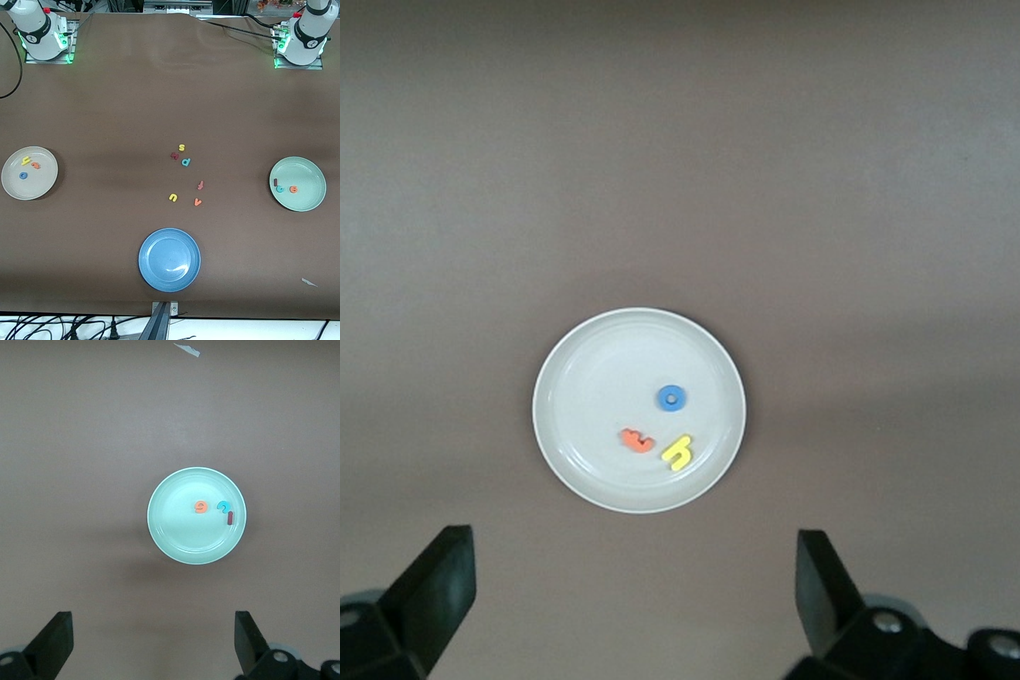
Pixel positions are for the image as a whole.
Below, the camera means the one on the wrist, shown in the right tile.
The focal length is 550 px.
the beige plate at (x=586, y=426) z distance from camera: 53 cm.
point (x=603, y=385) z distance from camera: 53 cm.
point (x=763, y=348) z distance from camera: 53 cm.
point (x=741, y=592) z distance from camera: 56 cm.
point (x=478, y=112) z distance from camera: 49 cm.
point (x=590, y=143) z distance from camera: 50 cm.
